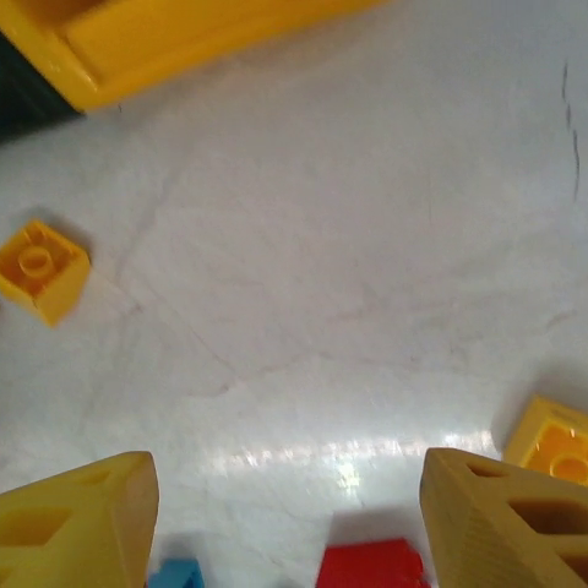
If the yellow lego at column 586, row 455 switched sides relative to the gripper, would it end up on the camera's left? Yes.
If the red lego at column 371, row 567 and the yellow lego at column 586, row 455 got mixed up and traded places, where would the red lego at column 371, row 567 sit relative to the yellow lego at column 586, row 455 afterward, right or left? Right.
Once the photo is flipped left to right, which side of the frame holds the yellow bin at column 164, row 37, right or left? Right.
